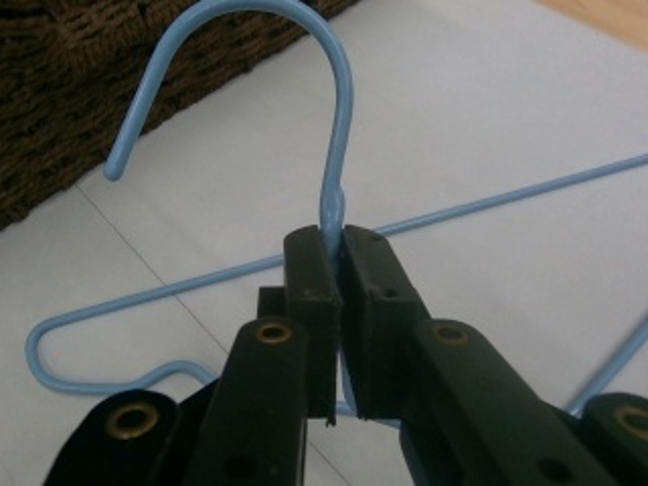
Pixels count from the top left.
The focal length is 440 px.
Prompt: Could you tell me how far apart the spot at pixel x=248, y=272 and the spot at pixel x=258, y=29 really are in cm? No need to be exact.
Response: 14 centimeters

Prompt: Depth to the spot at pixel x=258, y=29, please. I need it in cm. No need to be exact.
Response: 25 centimeters

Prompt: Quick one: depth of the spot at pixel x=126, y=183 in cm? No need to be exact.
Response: 22 centimeters

